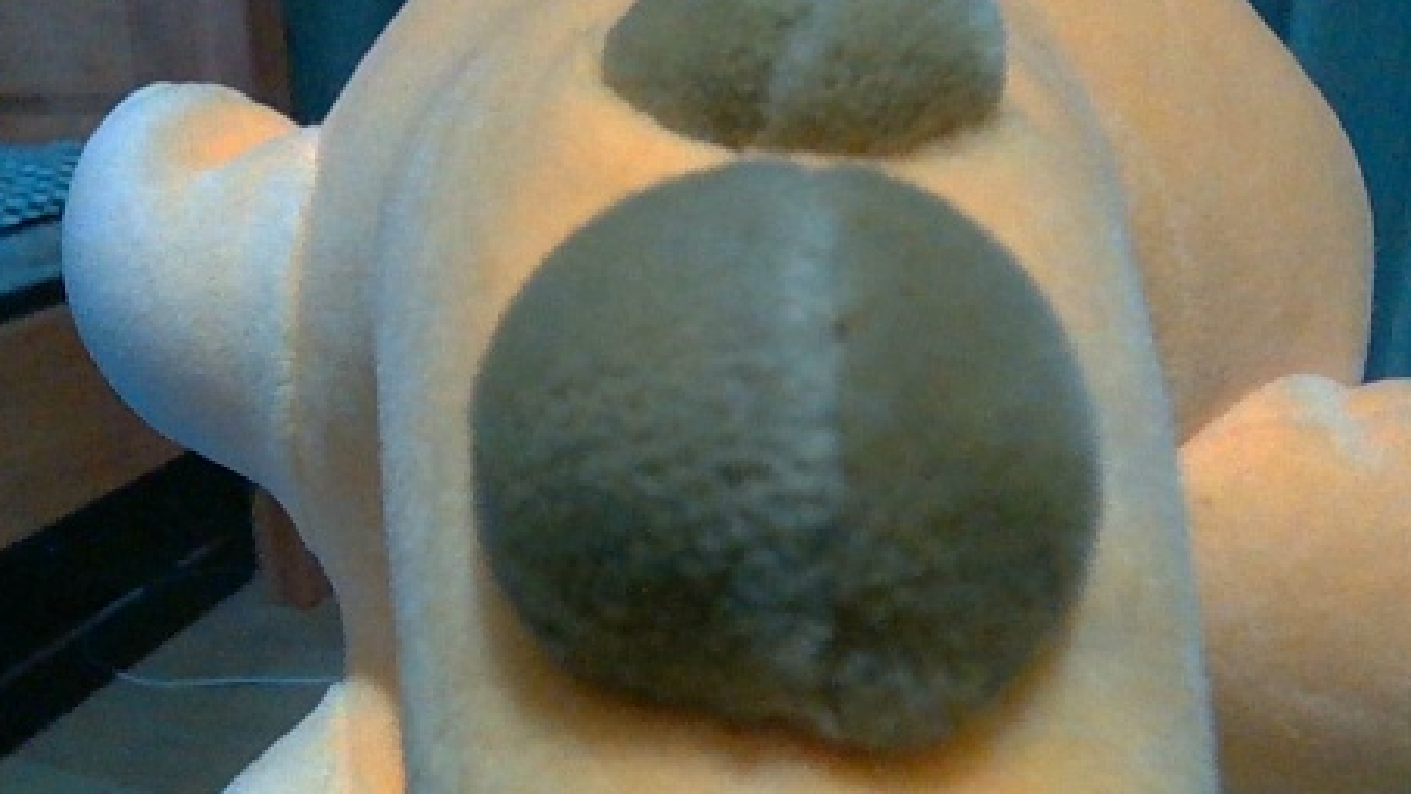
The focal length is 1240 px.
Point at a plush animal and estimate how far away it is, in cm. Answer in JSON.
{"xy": [783, 344], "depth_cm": 6.7}
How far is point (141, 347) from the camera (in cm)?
13.5
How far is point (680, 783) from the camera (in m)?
0.068
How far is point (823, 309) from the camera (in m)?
0.068
